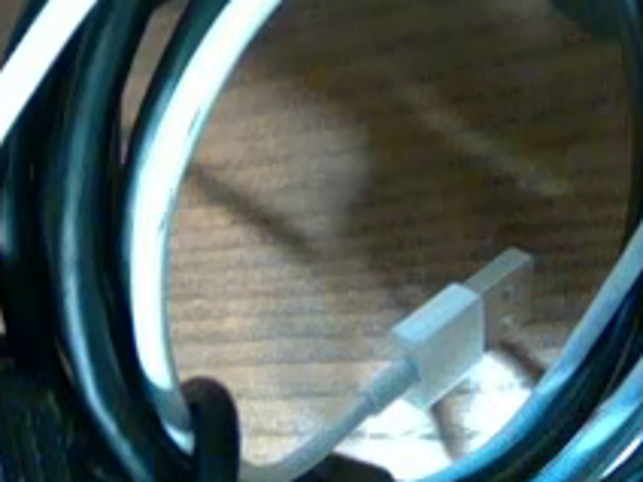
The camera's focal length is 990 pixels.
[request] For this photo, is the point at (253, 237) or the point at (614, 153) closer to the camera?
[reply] The point at (614, 153).
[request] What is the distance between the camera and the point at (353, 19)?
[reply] Maybe 16.3 cm.
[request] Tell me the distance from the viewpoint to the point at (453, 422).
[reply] It's 16.5 cm away.
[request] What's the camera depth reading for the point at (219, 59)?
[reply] Roughly 8.0 cm.
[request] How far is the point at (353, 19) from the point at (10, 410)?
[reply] Just about 9.9 cm.
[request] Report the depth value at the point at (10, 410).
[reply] Approximately 8.4 cm.
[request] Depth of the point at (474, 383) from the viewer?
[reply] 16.2 cm.
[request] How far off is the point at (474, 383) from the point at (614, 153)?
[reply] The distance is about 4.2 cm.
